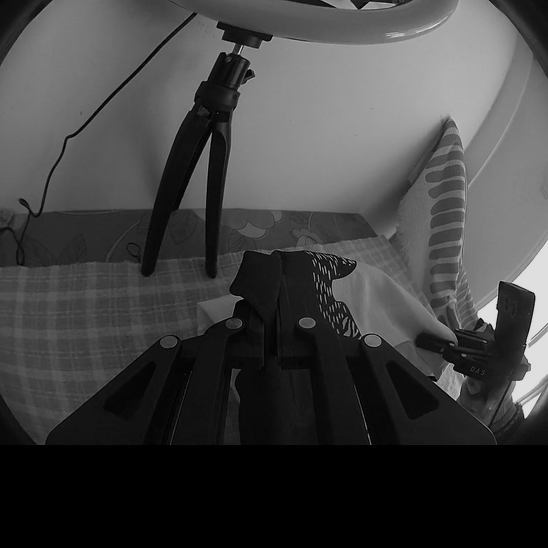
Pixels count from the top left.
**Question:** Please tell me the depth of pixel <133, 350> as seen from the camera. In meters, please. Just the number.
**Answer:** 0.126

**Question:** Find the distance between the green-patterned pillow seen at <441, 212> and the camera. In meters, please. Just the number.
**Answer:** 0.422

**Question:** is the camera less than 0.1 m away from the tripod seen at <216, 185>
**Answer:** No

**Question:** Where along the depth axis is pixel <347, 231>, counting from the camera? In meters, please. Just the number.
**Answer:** 0.451

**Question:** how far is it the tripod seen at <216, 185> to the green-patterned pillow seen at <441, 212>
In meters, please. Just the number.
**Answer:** 0.565

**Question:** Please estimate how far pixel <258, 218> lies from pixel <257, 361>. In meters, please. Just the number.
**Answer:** 0.276

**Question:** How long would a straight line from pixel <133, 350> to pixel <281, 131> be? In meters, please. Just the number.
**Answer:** 0.286

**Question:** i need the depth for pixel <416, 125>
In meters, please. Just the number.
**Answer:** 0.344

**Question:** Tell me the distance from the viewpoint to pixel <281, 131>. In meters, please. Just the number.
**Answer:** 0.247

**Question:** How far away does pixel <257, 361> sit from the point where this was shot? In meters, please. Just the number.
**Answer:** 0.067

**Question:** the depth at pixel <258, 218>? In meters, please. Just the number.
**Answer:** 0.335

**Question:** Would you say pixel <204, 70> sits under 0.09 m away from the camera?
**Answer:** No

